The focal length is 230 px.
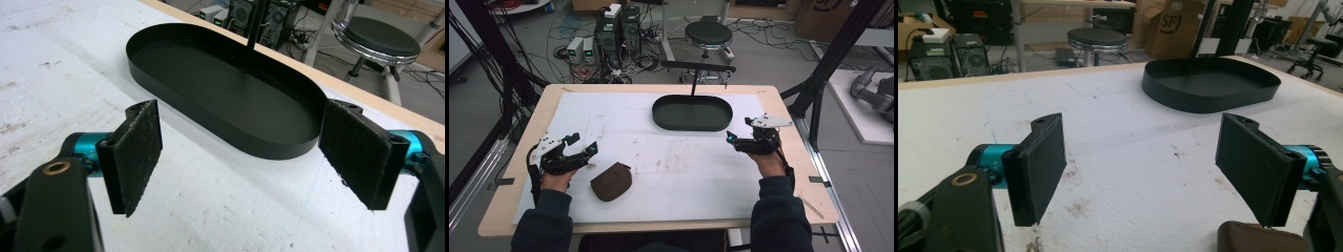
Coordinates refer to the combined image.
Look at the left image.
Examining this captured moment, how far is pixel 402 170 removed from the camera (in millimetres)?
81

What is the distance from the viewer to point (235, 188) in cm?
22.4

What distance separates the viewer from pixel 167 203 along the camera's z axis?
8.05 inches

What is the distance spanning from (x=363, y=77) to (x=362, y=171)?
6.417ft

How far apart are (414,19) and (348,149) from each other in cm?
183.7

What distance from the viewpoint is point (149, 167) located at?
9.7 cm

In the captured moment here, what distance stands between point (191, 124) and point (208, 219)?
113 mm

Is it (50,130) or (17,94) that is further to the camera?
(17,94)

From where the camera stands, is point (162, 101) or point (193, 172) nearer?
point (193, 172)

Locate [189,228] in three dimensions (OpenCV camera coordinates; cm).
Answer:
(-2.8, 8.7, 19.3)

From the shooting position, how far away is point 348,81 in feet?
3.557

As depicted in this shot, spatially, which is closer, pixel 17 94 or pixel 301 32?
pixel 17 94

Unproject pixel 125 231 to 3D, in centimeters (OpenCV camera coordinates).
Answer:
(-7.9, 8.6, 18.4)

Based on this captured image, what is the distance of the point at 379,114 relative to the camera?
341 millimetres

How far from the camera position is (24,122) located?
0.789 ft

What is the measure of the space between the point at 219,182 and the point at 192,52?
0.239m

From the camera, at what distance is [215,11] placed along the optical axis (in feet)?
5.612
